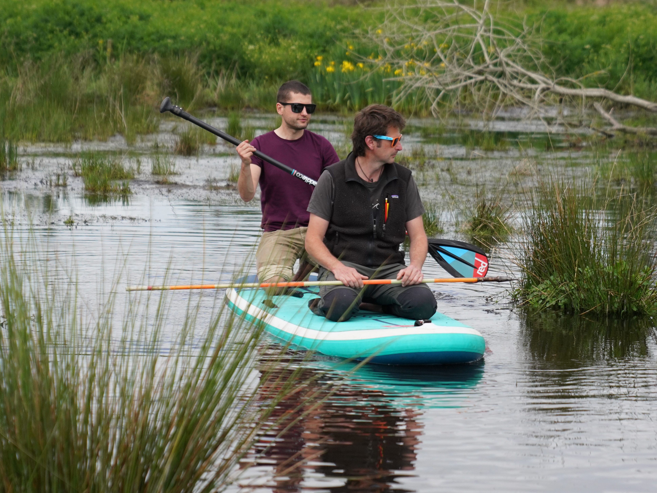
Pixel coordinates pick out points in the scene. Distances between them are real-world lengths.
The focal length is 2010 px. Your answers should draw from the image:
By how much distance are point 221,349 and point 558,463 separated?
80.3 inches

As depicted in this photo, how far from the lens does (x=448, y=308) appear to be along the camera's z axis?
14055 millimetres

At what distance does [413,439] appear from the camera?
28.5 feet

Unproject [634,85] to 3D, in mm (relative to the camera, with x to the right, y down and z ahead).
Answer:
(7198, -3791, 47282)

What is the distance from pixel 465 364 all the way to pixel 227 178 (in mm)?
14834

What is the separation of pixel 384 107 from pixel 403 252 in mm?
1259

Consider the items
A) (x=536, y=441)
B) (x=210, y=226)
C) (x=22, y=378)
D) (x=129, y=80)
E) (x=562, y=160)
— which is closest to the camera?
(x=22, y=378)

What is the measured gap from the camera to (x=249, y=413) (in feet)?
28.8

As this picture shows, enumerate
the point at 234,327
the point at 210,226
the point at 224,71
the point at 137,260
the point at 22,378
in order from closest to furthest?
the point at 22,378 → the point at 234,327 → the point at 137,260 → the point at 210,226 → the point at 224,71

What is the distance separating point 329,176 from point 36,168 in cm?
1452

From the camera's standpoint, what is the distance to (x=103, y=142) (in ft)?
99.7

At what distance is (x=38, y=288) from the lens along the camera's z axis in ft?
21.5

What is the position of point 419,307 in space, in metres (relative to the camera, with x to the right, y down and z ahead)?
(0.52, 0.35, 11.38)

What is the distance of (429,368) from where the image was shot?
1115cm

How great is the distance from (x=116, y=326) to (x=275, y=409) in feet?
8.72

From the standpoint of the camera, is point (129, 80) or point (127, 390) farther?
point (129, 80)

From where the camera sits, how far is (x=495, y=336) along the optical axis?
41.1ft

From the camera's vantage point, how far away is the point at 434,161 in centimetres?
2955

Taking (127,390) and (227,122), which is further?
(227,122)

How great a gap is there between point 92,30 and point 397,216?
39.9 m

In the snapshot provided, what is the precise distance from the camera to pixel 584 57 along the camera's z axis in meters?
50.8

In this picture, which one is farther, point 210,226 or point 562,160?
point 562,160

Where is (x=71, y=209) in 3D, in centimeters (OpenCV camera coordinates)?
(-264, -38, 2062)
